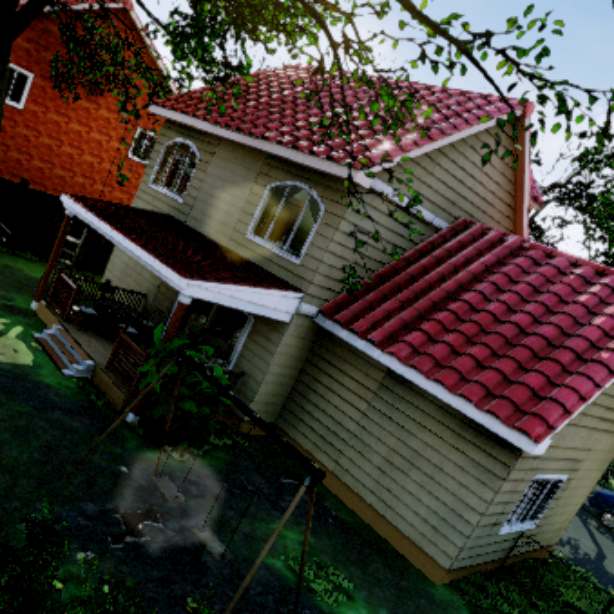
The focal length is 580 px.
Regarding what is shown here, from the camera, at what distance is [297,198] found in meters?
17.0

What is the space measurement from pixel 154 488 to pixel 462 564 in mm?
6056

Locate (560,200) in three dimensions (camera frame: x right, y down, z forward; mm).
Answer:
(13645, -5783, 35209)

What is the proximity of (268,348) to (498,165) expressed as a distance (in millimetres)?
7622

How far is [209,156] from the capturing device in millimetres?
15845

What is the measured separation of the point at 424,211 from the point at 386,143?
2.10 m

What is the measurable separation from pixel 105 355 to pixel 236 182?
5561 mm

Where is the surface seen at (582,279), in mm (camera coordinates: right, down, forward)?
(5528, -511, 13082)

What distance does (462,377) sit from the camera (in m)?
11.3

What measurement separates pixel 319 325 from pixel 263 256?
82.7 inches

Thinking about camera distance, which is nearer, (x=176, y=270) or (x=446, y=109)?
(x=176, y=270)

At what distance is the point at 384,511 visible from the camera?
38.9ft

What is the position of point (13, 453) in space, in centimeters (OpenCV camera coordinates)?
(-447, 224, 814)

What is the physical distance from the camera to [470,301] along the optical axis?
42.1 ft

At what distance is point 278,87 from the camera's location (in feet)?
56.8

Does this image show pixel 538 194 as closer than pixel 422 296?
No

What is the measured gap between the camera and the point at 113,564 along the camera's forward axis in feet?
22.8

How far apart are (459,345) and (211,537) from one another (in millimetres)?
6506

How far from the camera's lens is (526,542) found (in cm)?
1271

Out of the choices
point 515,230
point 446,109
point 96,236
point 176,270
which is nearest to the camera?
point 176,270

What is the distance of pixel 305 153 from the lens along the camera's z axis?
42.5 feet

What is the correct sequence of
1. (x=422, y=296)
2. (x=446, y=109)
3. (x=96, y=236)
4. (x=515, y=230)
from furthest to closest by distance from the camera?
1. (x=96, y=236)
2. (x=515, y=230)
3. (x=446, y=109)
4. (x=422, y=296)

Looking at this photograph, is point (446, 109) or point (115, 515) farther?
point (446, 109)
